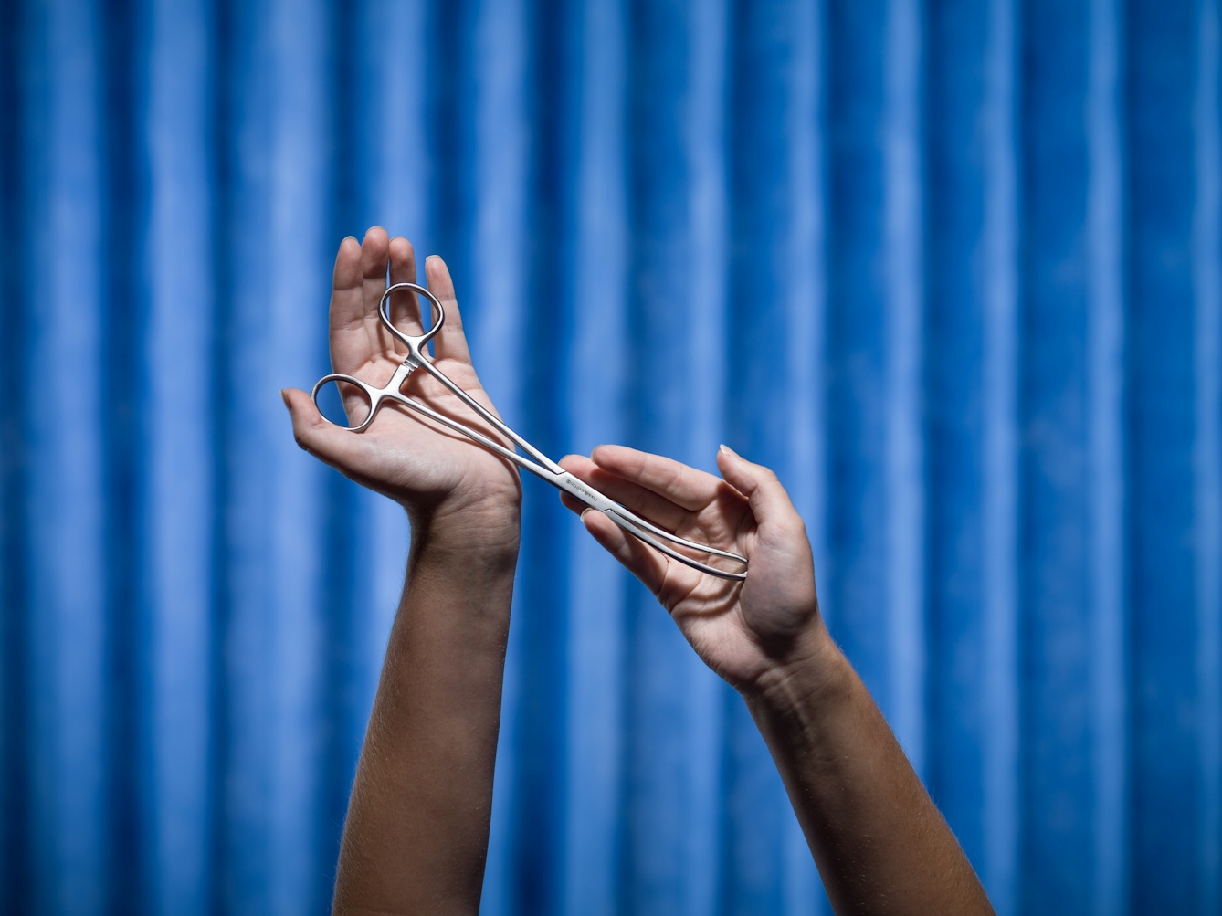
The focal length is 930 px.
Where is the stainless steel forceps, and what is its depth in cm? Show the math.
Position in the image: (490, 445)
Edges: (380, 317), (743, 576)
Apparent size = √((743 − 380)² + (576 − 317)²) = 446 px
True size ≈ 24.0 cm
Distance from the camera = focal length × true size ÷ apparent size = 930 × 24.0 ÷ 446 = 50.0 cm
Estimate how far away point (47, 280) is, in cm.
64.0
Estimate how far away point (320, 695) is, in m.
0.656
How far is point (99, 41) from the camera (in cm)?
63.7
